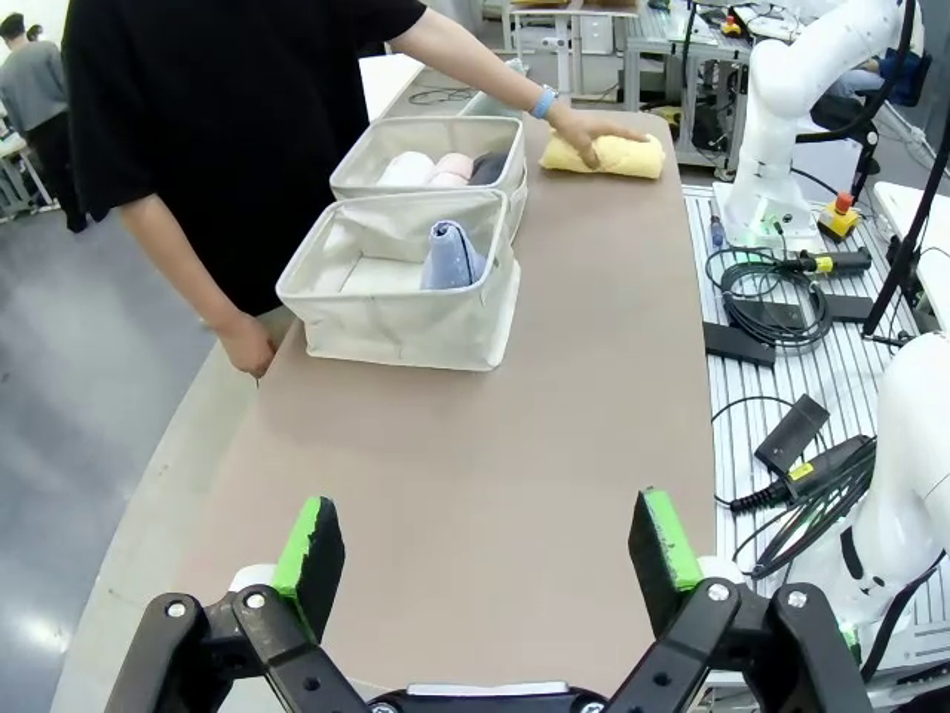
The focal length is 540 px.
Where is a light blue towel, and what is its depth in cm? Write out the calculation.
Position in the image: (453, 266)
Edges: (454, 222), (454, 287)
Size in pixels = 287 - 222 = 65 px
Physical size: about 7.4 cm
Depth = focal length * physical size / size in pixels = 540 * 7.4 / 65 = 61.5 cm
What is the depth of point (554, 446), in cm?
60.9
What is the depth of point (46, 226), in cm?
323.5
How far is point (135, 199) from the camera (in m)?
0.63
